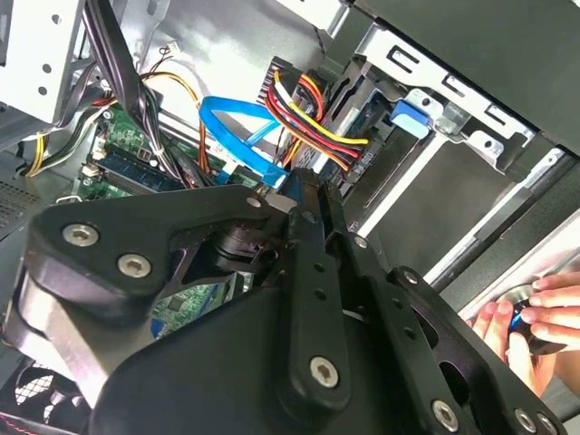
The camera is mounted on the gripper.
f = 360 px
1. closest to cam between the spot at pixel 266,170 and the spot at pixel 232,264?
the spot at pixel 232,264
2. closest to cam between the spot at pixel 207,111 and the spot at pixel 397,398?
the spot at pixel 397,398
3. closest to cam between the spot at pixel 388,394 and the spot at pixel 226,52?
the spot at pixel 388,394
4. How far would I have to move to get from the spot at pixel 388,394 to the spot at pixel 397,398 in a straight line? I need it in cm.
0.3 cm
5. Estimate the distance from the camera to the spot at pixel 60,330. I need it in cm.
6.5 cm
